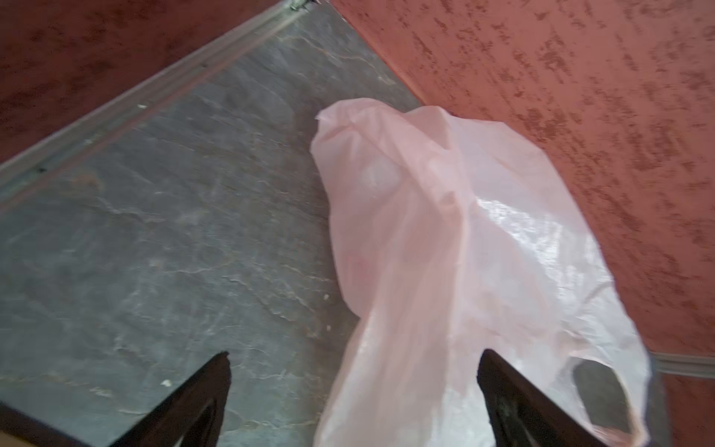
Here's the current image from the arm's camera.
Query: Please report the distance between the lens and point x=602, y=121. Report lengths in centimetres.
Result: roughly 37.6 cm
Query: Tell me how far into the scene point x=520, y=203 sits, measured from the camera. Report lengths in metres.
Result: roughly 0.224 m
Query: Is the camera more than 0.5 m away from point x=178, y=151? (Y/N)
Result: N
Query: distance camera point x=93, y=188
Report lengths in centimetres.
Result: roughly 20.3 cm
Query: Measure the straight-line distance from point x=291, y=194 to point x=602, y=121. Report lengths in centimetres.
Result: roughly 46.7 cm
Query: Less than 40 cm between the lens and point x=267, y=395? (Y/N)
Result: Y
